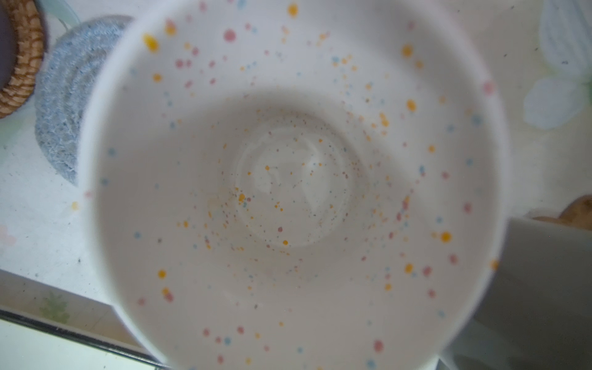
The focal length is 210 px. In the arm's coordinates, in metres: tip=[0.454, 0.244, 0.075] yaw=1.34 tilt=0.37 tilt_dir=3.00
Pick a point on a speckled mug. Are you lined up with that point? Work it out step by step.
Speckled mug: pixel (294, 152)
Spot straight below the gripper: (290, 260)
Error right in the image ≈ 0.004 m
Error up in the image ≈ 0.072 m
Image right, in the arm's axes = (cos(yaw), sin(yaw)) = (cos(1.34), sin(1.34)) = (0.229, 0.973)
Image up, in the arm's axes = (-sin(yaw), cos(yaw)) = (-0.973, 0.229)
Move = error right · image right + error up · image up = 0.004 · (0.229, 0.973) + 0.072 · (-0.973, 0.229) = (-0.069, 0.020) m
Target = tip + move = (0.454, 0.244) + (-0.069, 0.020) = (0.385, 0.264) m
Distance to move = √((-0.069)² + 0.020²) = 0.072 m
Lined up (within 0.02 m)? 0.072 ≥ 0.02, so no
